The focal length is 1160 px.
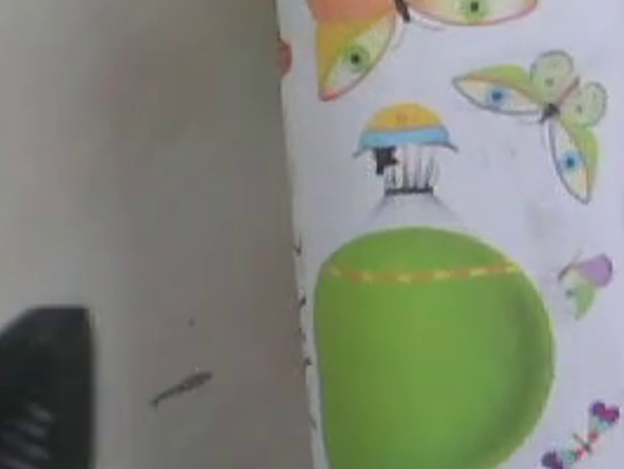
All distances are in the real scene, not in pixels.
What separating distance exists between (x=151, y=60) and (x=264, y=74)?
2.3 cm

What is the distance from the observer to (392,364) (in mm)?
189

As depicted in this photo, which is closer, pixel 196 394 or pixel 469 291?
pixel 469 291

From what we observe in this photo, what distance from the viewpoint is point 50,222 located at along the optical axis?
0.244 meters

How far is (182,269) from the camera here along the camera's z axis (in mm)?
248

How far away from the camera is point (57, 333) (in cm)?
11.1

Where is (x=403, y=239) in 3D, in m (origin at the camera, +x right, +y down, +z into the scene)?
(0.014, 0.001, 0.183)

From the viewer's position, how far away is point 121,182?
9.54 inches

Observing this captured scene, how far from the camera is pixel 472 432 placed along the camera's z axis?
190 mm

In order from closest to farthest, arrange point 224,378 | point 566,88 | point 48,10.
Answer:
point 566,88 → point 48,10 → point 224,378

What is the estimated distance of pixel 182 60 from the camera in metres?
0.236

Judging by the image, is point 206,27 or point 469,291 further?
point 206,27

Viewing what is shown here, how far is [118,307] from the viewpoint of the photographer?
0.818ft

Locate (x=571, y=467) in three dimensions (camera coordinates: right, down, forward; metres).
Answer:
(0.042, 0.037, 0.193)

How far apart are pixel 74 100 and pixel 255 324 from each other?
60 millimetres

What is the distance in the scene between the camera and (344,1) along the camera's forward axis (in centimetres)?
17.4

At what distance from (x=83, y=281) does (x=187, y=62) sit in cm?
5.1

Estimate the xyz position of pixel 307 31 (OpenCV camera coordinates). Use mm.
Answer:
(-1, -32, 180)

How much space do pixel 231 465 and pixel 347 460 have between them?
6.5 cm

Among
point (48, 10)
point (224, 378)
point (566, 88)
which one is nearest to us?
point (566, 88)

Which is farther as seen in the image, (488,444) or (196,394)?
(196,394)

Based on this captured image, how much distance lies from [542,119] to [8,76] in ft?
0.375

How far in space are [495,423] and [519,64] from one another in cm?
5.8
